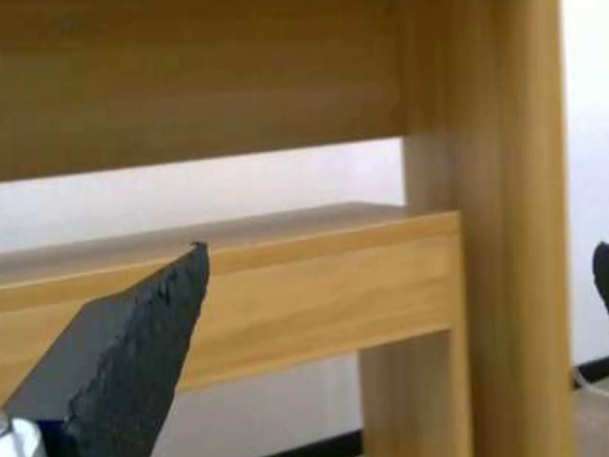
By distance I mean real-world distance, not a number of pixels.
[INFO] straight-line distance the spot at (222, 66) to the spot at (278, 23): 3.4 inches
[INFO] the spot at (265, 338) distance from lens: 17.5 inches
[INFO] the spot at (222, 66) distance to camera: 25.5 inches
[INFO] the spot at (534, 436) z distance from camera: 19.3 inches
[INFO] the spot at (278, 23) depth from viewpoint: 25.8 inches
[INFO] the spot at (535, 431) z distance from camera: 19.2 inches
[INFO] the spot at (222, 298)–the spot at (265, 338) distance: 1.9 inches
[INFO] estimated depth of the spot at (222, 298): 17.0 inches
